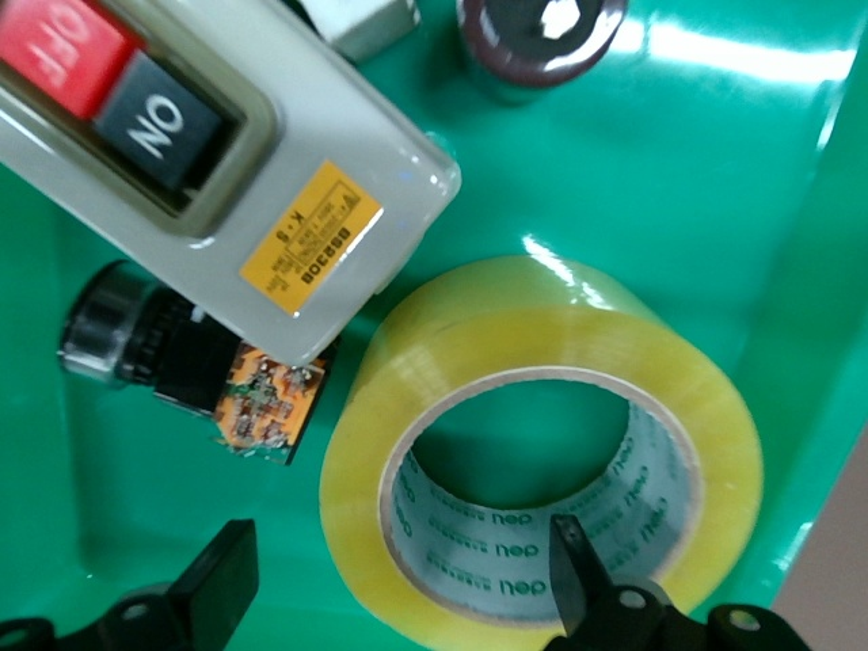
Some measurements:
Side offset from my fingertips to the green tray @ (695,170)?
3 inches right
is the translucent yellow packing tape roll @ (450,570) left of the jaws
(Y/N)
N
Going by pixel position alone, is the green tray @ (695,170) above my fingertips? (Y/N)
Y
